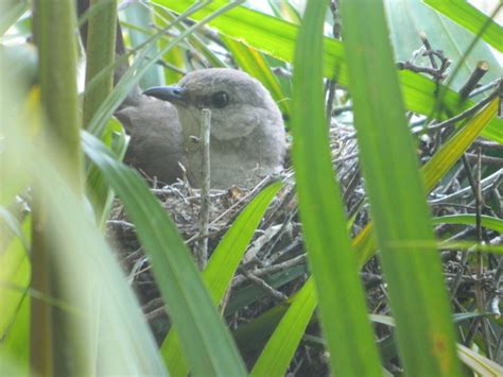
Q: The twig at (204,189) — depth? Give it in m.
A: 0.401
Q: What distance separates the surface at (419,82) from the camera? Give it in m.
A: 0.415
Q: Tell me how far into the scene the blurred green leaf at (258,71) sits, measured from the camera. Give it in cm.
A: 55.3
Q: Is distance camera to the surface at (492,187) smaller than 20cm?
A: No
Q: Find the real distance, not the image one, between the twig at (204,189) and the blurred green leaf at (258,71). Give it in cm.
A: 16.0
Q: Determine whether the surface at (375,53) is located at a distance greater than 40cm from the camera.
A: No
